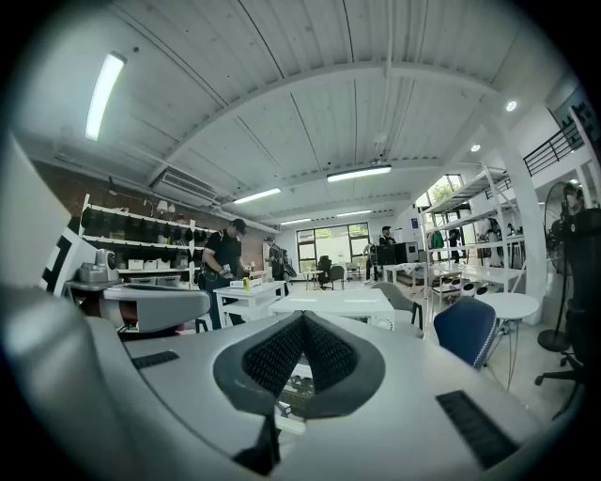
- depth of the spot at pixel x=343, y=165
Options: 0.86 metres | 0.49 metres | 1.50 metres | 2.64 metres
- 2.64 metres
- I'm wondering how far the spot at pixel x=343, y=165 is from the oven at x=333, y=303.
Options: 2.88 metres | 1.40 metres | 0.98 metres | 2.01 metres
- 2.88 metres
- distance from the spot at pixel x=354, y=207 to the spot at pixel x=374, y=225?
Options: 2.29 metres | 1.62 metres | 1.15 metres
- 1.15 metres
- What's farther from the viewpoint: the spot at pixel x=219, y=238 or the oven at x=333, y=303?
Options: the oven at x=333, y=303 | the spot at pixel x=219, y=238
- the spot at pixel x=219, y=238
